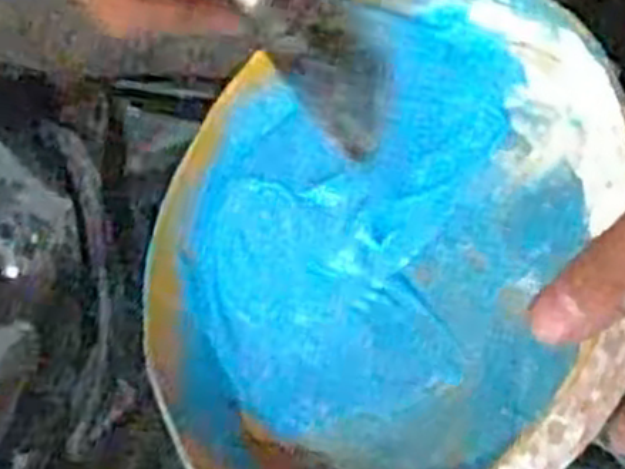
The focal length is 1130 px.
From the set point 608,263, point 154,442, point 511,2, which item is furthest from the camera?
point 154,442

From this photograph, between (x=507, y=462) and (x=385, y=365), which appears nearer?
(x=507, y=462)

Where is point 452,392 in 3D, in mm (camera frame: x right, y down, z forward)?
(49, 55, 395)

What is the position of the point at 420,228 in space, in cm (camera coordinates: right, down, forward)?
(4.0, -0.2, 42.3)

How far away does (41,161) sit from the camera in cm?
46.4

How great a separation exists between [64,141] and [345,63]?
12.5 cm

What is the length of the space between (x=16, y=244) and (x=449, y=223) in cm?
17.4

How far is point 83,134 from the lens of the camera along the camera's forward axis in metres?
0.466

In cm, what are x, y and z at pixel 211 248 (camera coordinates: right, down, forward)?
(-3.9, 0.5, 44.8)

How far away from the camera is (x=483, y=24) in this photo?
42.4 centimetres

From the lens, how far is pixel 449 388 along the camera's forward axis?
39.7 centimetres

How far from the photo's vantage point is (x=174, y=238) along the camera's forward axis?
45.0cm

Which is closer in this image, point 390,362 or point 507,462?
point 507,462

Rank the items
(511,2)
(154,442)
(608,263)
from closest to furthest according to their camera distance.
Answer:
(608,263)
(511,2)
(154,442)

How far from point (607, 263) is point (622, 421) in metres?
0.071

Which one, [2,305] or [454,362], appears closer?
[454,362]

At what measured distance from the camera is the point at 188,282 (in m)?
0.447

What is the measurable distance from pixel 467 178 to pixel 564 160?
0.133 ft

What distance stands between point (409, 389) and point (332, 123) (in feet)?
0.326

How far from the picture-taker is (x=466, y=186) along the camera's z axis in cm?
42.0

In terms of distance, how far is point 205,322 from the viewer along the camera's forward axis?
1.453 feet

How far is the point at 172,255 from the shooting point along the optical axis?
44.9 cm

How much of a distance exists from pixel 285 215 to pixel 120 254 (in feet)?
0.237
